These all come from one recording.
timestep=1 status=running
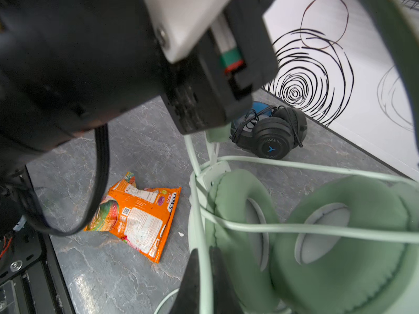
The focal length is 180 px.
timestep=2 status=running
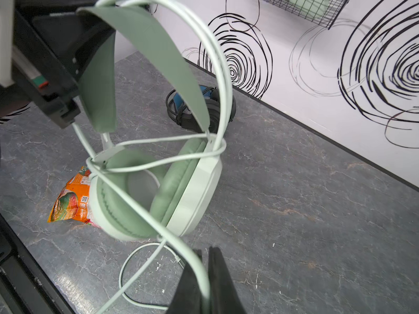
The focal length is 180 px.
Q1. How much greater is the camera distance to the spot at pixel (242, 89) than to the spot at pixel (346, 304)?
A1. 34.2 centimeters

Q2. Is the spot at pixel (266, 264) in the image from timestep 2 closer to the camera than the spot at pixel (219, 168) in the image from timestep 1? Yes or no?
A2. no

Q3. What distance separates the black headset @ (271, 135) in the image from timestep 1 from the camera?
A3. 40.0 centimeters

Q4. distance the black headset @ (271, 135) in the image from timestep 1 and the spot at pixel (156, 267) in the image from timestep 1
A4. 33.7 centimeters

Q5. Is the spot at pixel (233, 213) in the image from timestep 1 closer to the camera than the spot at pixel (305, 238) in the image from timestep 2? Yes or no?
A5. yes

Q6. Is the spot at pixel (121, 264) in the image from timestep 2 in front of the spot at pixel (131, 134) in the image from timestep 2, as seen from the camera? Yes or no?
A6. yes

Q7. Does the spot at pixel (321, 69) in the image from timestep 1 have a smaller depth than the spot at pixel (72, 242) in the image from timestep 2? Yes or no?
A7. no

